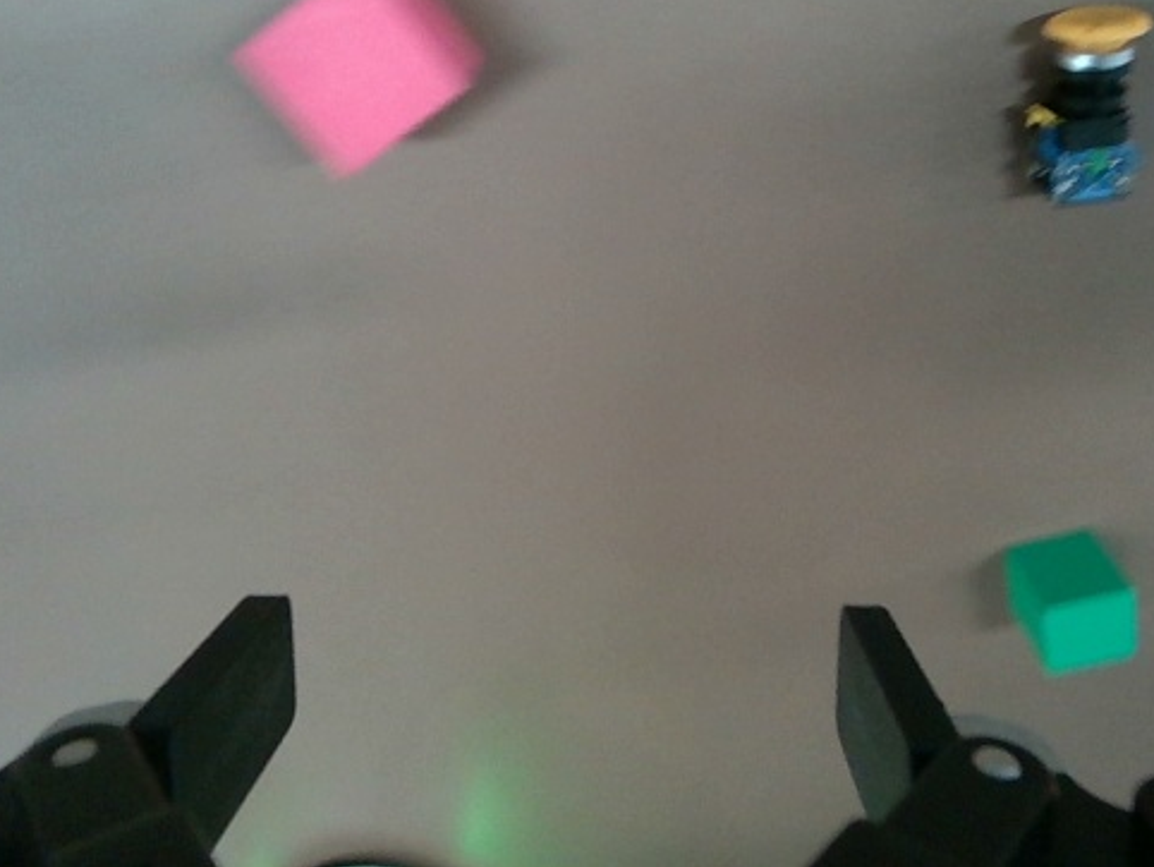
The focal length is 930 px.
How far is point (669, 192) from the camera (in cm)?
42.3
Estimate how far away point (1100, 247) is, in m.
0.44
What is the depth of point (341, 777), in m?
0.59
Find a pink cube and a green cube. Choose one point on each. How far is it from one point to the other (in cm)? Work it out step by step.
Pink cube: pixel (365, 56), depth ≈ 33.5 cm
Green cube: pixel (1073, 595), depth ≈ 48.8 cm
Offset across the image ≈ 41.1 cm
Depth offset = 48.8 - 33.5 = 15.3 cm
Total distance = √(offset across the image² + depth offset²) = √(41.1² + 15.3²) = 43.9 cm
